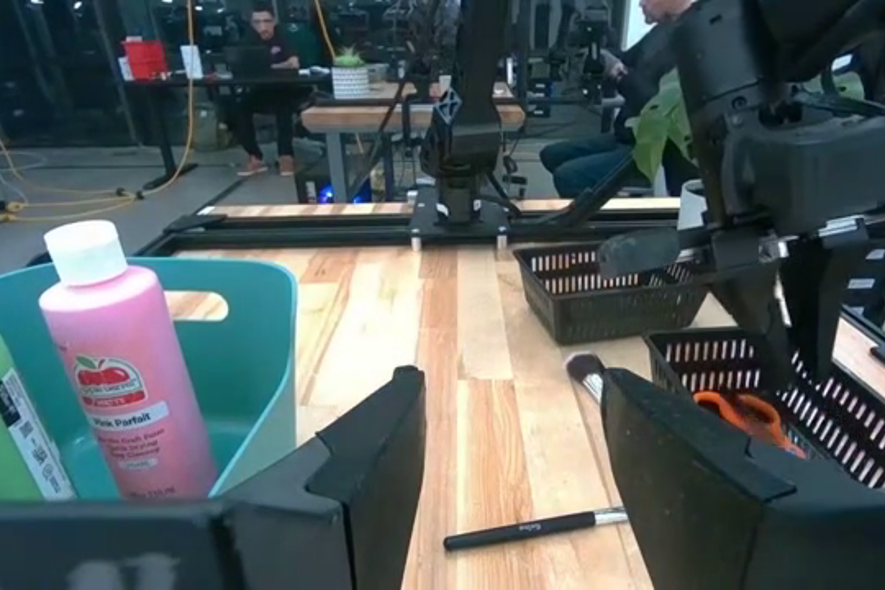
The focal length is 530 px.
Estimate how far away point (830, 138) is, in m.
0.211
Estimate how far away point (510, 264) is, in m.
0.620
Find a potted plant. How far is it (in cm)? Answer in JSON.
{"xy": [348, 64], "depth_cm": 193.0}
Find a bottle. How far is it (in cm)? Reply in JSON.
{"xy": [104, 308], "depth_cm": 23.8}
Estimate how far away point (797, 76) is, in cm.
25.7
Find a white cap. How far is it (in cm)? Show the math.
Position in the image: (82, 243)
Opposite edges: (76, 223), (95, 282)
Apparent size = sqrt((95 - 76)^2 + (282 - 223)^2) = 62 px
True size ≈ 3.0 cm
Depth = focal length * true size / apparent size = 530 * 3.0 / 62 = 25.6 cm
